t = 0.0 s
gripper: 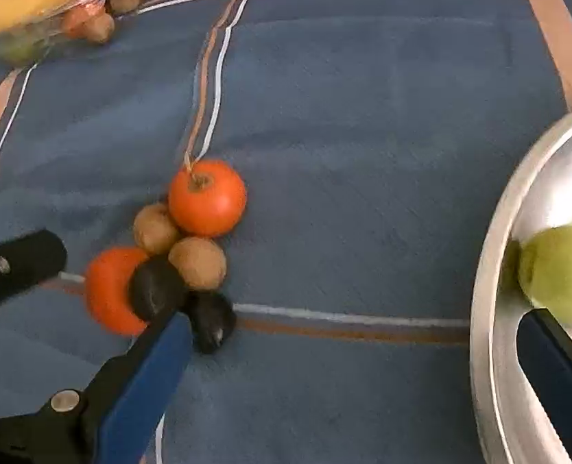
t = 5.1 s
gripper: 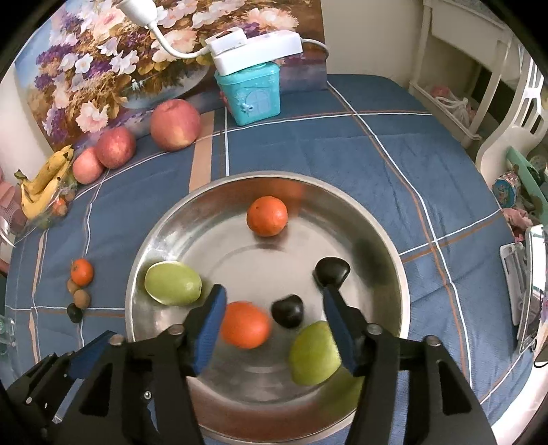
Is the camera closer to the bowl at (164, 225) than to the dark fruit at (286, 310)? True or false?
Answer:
False.
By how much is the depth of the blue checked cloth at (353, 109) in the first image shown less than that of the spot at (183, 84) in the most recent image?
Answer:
54 millimeters.
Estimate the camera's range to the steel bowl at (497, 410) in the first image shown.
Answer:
Around 116 millimeters.
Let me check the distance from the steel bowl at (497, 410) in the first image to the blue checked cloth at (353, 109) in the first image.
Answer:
Around 153 millimeters.
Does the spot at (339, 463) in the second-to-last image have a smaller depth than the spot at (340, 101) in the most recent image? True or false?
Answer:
True.
